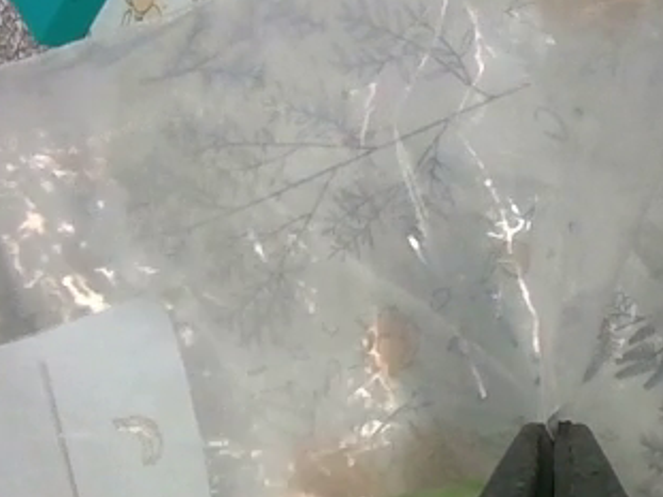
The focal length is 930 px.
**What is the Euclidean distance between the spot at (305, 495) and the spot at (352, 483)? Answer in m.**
0.019 metres

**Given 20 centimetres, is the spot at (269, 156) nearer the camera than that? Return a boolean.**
False

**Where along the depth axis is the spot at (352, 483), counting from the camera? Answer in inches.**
10.4 inches

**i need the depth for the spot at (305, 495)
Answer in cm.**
27.6 centimetres

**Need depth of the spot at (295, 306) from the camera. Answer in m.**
0.271 metres

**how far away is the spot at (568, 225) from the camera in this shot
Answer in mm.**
212 millimetres

